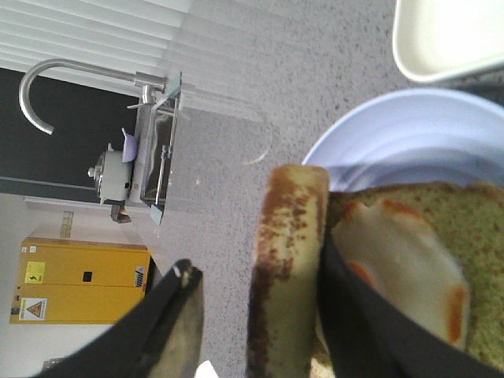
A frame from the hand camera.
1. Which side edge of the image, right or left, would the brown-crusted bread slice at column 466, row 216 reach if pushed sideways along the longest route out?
left
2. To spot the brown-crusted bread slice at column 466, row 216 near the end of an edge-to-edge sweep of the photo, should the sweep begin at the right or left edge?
left
